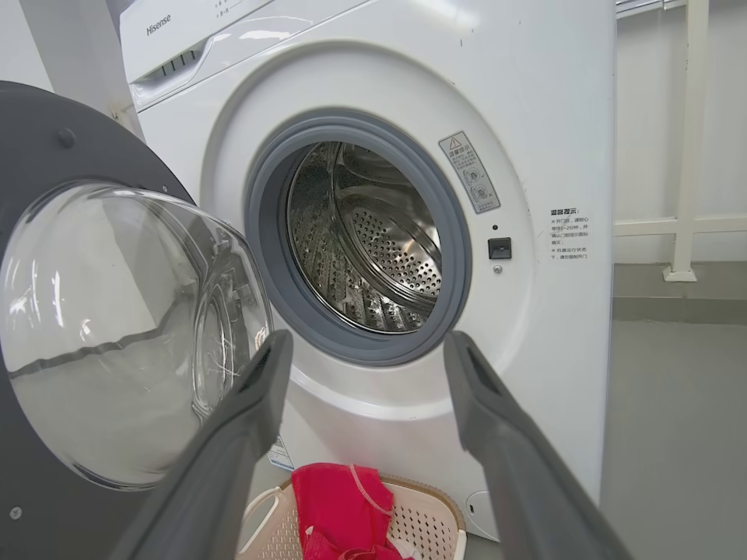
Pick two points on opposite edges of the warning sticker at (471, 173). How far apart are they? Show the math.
Real span ≈ 7.9 cm
Endpoints: (451, 136), (490, 209)
Span in pixels = sqrt((490 - 451)^2 + (209 - 136)^2) = 83 px
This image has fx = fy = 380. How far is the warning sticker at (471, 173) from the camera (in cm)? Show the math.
Distance = focal length * real span / span in pixels = 380 * 7.9 / 83 = 36.2 cm
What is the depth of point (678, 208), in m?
0.990
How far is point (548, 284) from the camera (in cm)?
35.3
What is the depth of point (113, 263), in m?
0.319
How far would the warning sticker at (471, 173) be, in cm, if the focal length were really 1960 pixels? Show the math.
Distance = focal length * real span / span in pixels = 1960 * 7.9 / 83 = 186.6 cm
